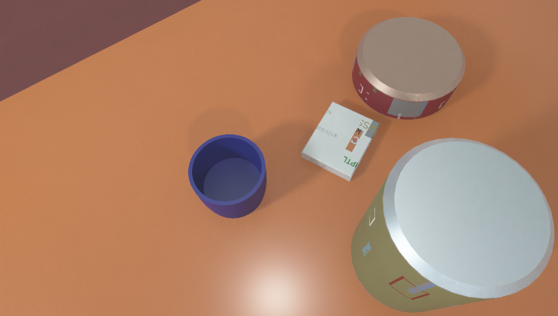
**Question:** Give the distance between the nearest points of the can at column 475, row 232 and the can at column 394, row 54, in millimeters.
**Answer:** 72

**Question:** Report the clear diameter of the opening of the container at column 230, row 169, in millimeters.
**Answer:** 47

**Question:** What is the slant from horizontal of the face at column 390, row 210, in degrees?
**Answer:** 45

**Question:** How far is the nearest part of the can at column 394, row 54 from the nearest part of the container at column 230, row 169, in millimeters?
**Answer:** 103

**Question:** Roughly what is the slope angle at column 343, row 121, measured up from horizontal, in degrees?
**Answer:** 0

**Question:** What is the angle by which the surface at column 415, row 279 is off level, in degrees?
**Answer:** 90

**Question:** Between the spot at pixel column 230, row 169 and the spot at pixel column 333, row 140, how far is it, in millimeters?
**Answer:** 83

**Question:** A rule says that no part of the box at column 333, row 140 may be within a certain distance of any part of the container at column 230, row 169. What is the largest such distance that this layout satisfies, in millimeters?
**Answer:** 33

